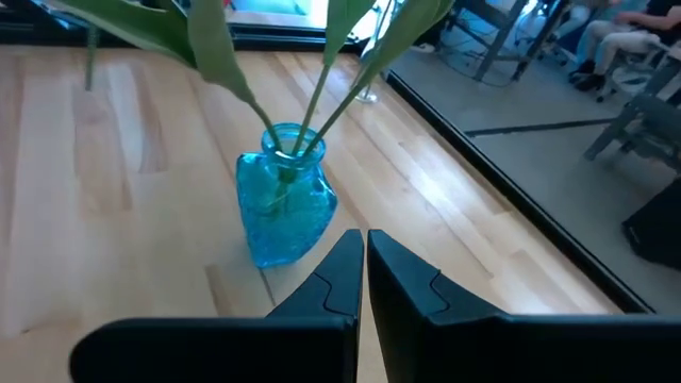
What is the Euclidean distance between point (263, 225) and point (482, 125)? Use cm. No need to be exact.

251 centimeters

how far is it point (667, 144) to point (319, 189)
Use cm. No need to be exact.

304 centimeters

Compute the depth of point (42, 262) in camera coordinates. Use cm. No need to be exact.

27 centimeters

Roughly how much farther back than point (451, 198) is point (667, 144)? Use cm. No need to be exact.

185 centimeters

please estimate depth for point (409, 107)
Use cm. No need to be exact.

61 centimeters

